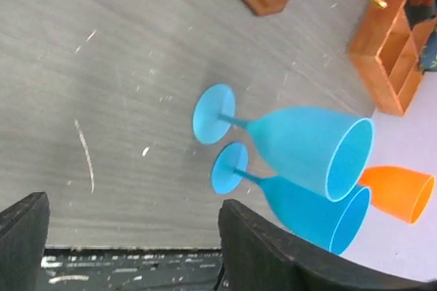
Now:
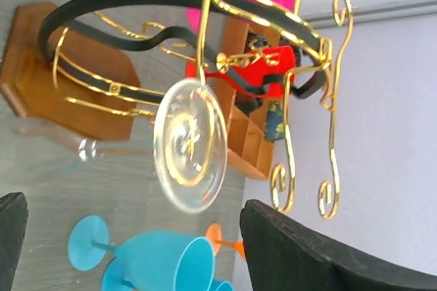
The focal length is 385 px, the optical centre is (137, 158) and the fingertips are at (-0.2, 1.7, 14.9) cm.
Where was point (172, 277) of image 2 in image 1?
[329, 157]
